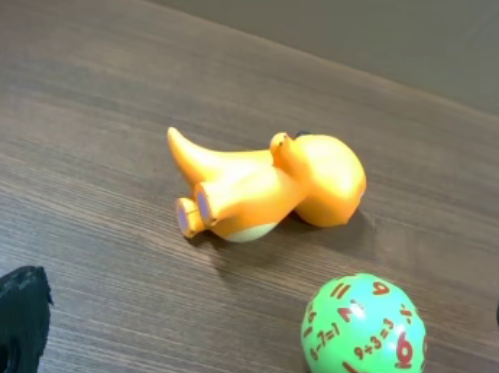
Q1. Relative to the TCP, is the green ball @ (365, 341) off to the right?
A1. yes

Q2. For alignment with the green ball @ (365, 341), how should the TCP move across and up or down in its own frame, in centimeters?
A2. 4.2 right, 12.0 down

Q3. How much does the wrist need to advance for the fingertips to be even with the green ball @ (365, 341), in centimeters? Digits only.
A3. 8.4

